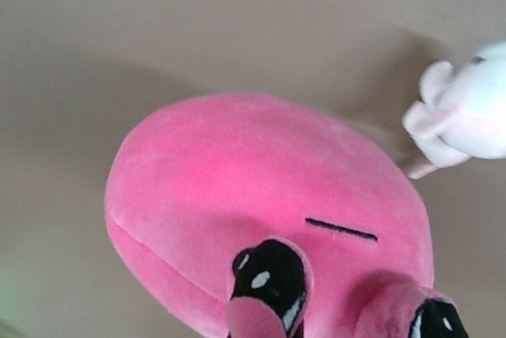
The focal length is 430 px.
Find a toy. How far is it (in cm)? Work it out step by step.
Pixel: (488, 110)
Endpoints: (474, 58), (498, 158)
Apparent span = sqrt((498 - 474)**2 + (158 - 58)**2) = 103 px
Physical span ~ 9.9 cm
Depth = focal length * physical span / apparent span = 430 * 9.9 / 103 = 41.3 cm
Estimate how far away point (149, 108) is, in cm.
52.3
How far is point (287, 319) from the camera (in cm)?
13.2
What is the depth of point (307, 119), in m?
0.217
